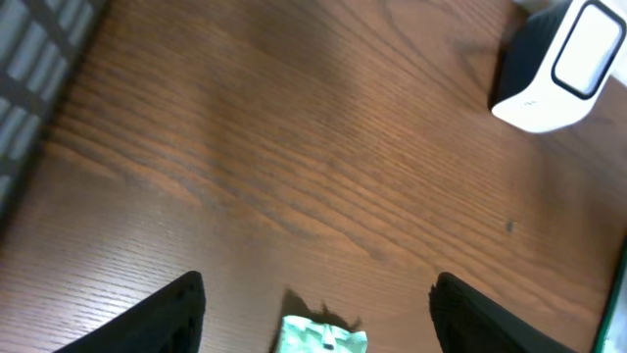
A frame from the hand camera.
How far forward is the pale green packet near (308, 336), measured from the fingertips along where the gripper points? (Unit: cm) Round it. 11 centimetres or so.
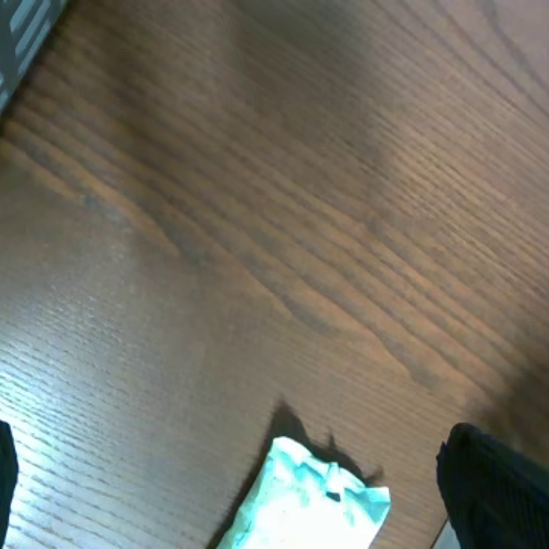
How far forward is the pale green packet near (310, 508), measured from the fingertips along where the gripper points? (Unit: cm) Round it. 11 centimetres or so.
